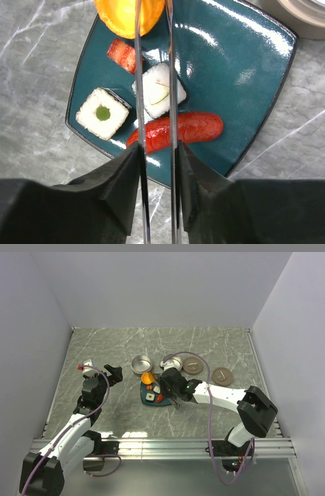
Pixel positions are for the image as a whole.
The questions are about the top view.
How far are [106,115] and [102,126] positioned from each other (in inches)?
0.41

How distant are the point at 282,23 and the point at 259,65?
0.117ft

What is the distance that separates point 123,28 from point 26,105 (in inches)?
6.50

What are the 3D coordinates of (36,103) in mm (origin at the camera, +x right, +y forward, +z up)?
(-159, 241, 21)

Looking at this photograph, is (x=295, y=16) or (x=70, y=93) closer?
(x=295, y=16)

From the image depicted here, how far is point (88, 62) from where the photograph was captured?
0.665 ft

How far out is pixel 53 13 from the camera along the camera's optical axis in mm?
223

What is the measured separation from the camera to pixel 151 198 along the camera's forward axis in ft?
0.75

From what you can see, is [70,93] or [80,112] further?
[70,93]

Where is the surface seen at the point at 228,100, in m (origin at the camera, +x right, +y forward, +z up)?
(0.058, 0.187, 0.019)

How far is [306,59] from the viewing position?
0.18m

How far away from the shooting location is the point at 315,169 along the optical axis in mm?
193

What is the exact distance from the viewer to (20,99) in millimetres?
245

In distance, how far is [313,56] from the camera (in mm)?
181

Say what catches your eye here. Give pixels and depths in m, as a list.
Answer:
- plate [244,75]: 0.180 m

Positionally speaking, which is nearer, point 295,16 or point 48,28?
point 295,16

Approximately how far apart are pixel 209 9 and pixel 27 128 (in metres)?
0.25

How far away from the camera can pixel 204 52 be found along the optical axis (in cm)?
18.6
